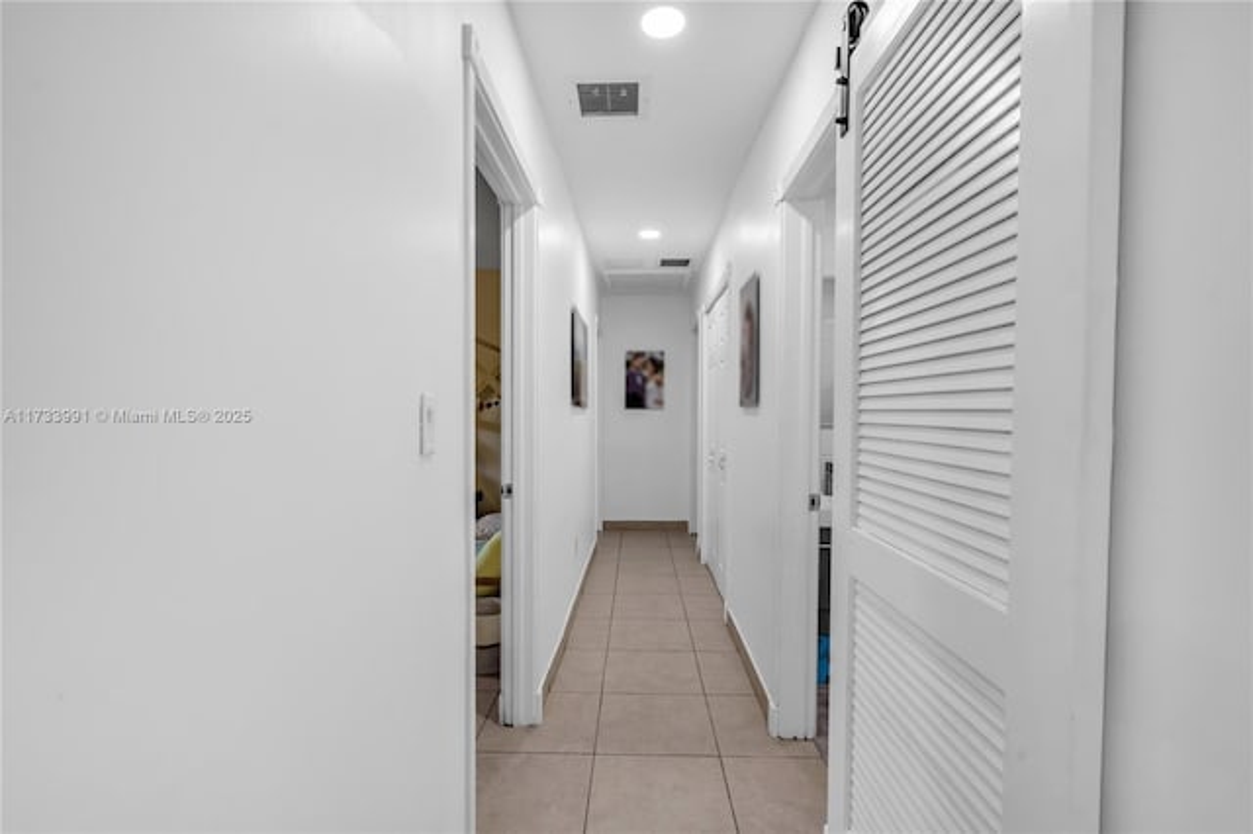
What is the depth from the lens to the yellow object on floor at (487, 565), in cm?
290.6
